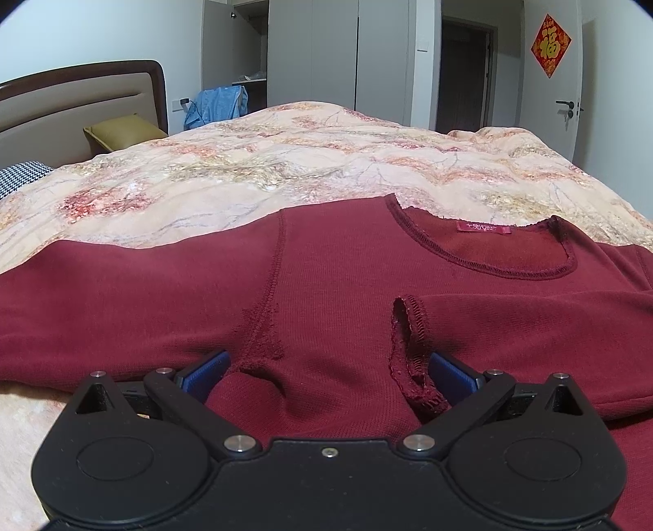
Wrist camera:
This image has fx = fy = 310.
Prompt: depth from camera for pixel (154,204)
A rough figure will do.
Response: 30 cm

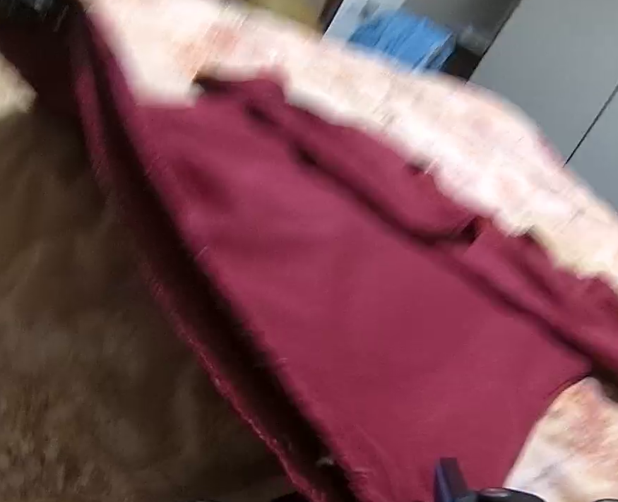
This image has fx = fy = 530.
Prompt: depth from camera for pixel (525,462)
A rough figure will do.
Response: 22 cm

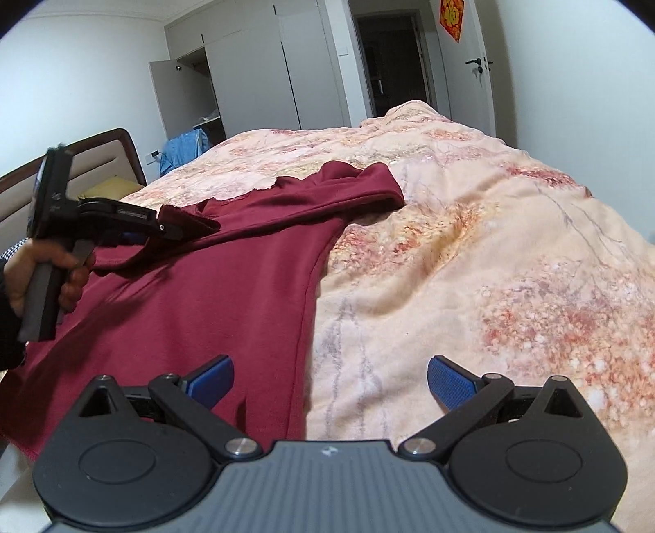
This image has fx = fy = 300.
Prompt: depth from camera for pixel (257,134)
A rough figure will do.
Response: 161 cm

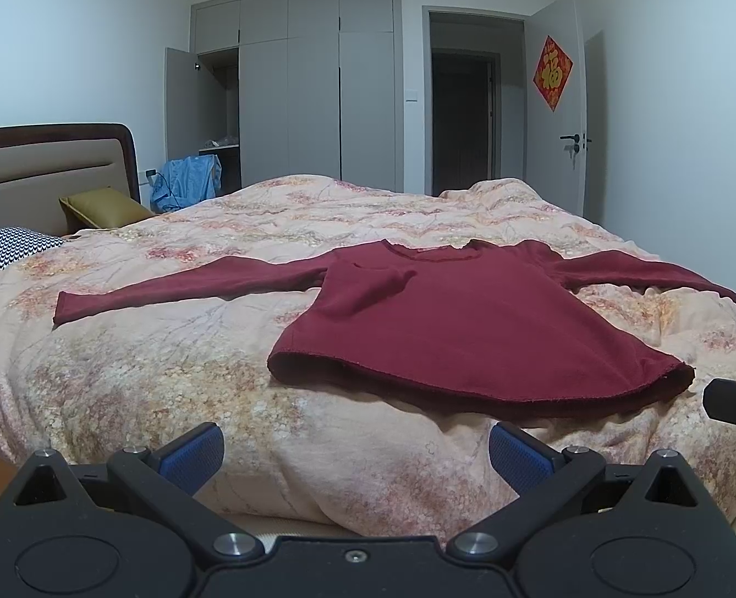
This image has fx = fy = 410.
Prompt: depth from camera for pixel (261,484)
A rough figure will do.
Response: 25 cm

